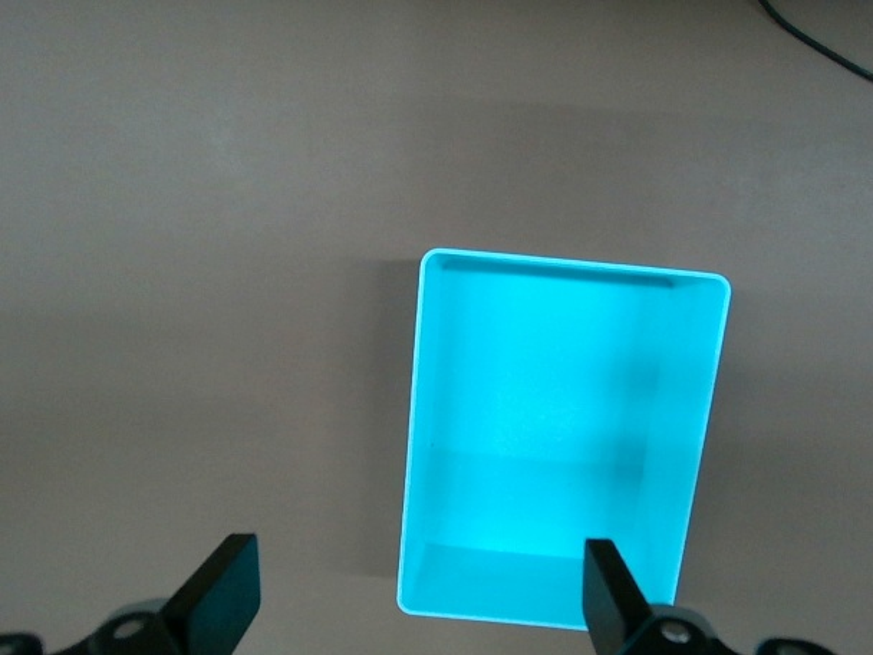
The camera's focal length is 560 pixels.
What's the distance from the claw tips to the turquoise bin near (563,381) in inches? Just the number.

15.5

